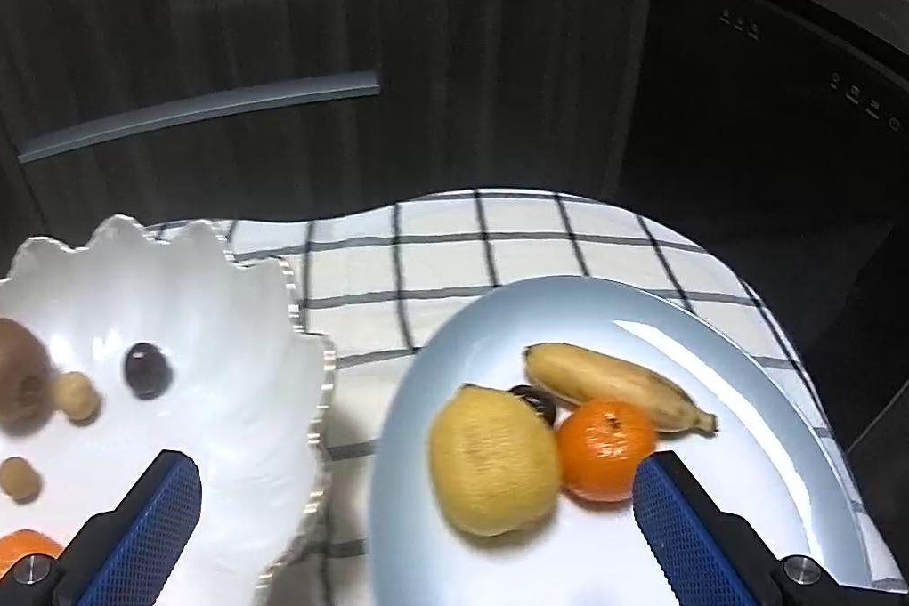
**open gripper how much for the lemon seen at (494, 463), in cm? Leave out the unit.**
5.0

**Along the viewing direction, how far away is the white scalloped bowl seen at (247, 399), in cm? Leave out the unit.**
26.8

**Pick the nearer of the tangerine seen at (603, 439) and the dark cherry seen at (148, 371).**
tangerine

